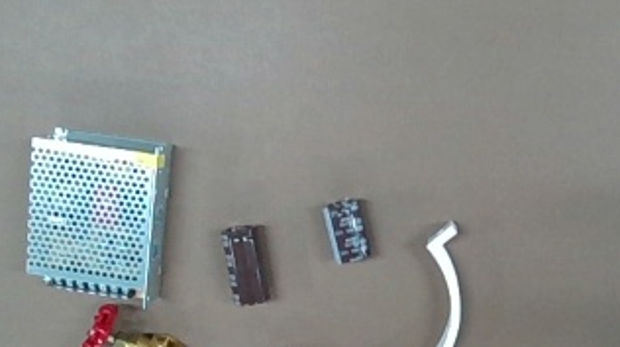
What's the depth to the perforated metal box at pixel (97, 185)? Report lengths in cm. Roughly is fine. 59
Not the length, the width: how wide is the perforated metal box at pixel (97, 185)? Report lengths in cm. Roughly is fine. 11
